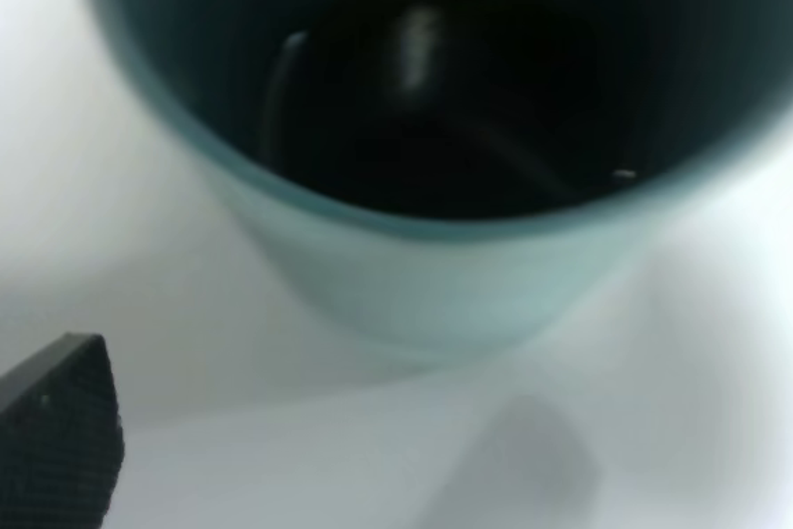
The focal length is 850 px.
the dark beverage seen at 445,91 relative to gripper	Left by 0.0 centimetres, up by 2.0 centimetres, forward by 9.3 centimetres.
